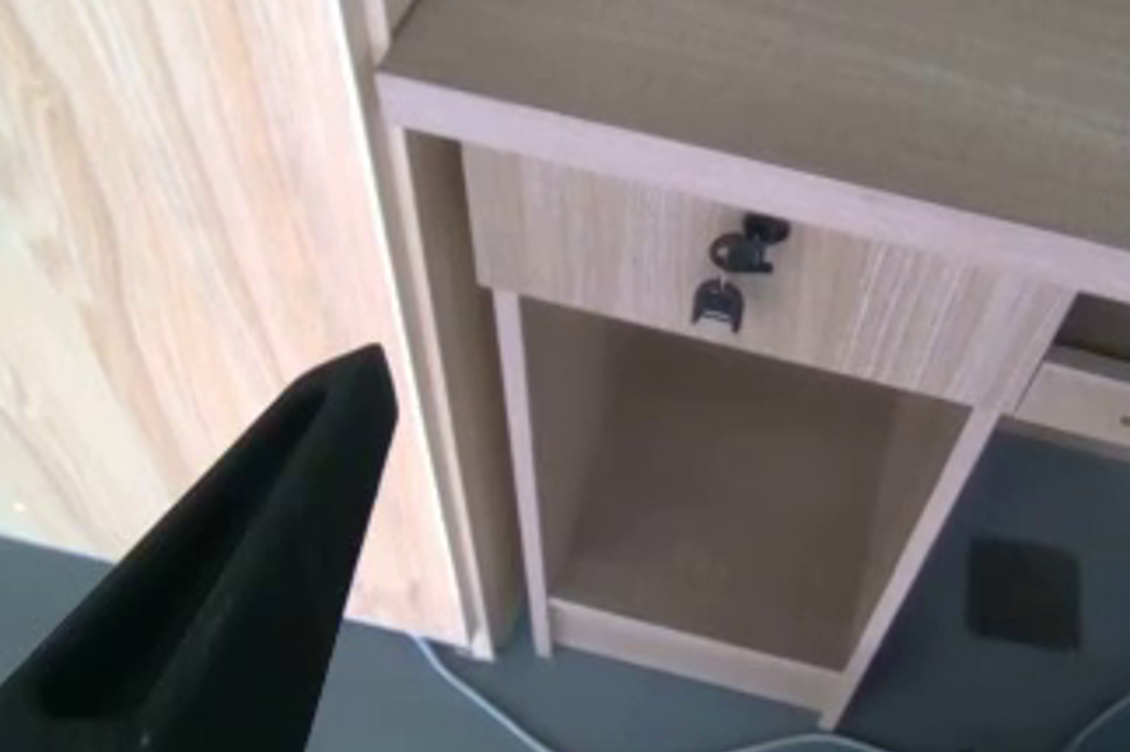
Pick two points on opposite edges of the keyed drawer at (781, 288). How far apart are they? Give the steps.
Real size: about 28.8 cm
Opposite edges: (472, 214), (1044, 351)
Size in pixels = sqrt((1044 - 472)^2 + (351 - 214)^2) = 588 px
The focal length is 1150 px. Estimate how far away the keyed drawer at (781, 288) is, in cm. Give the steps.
Distance from the camera = focal length * real size / size in pixels = 1150 * 28.8 / 588 = 56.3 cm
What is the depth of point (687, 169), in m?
0.492
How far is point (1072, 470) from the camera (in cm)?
128.1
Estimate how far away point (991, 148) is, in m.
0.503
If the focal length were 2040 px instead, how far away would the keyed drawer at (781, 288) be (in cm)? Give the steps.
Distance from the camera = focal length * real size / size in pixels = 2040 * 28.8 / 588 = 99.9 cm
